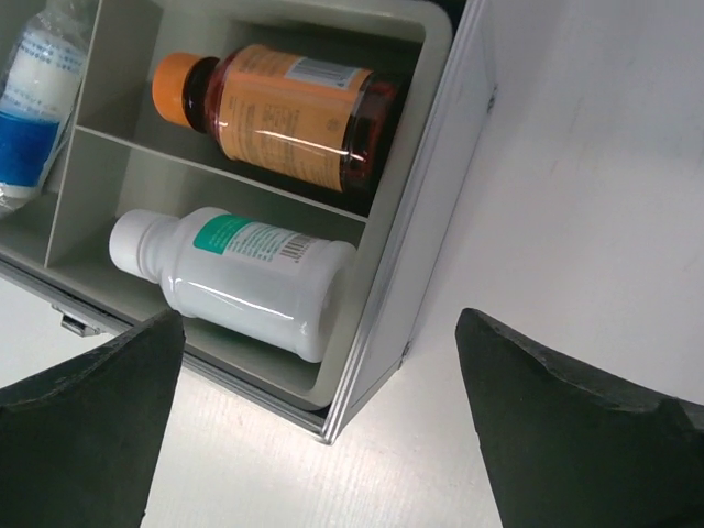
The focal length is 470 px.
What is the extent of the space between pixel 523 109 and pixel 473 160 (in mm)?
35

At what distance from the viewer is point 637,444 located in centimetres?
6.7

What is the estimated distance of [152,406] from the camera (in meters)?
0.118

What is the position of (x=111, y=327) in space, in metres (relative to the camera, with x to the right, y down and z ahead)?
(-0.102, 0.027, 0.194)

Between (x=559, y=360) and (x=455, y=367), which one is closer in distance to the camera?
(x=559, y=360)

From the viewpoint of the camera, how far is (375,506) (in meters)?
0.284

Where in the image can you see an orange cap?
(172,88)

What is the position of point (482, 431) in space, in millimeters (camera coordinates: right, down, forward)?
(35, 45, 130)

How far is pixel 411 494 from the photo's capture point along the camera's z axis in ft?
0.907

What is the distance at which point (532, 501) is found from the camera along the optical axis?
9.9 cm

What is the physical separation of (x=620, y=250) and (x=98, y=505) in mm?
241

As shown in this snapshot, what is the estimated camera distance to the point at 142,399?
0.111m

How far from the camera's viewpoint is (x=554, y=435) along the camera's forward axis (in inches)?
3.53

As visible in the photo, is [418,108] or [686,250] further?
[686,250]

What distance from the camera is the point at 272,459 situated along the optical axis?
0.304 meters

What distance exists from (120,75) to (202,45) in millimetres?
44

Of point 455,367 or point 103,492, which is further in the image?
point 455,367

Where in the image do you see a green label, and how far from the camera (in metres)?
[221,232], 0.176 metres

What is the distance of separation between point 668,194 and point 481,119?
3.72 inches
